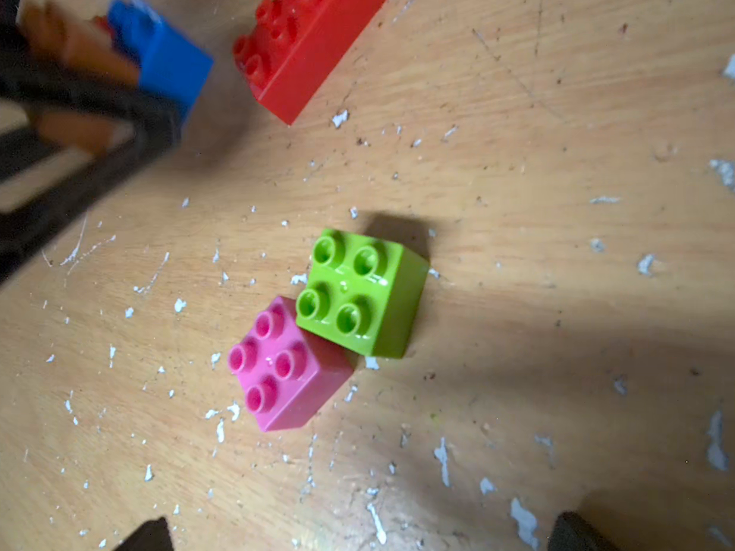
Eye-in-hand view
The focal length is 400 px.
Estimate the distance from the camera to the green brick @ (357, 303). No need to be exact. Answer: ~12 cm
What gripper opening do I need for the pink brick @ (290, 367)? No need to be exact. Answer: ~3 cm
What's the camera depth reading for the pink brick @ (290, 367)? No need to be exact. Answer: ~13 cm
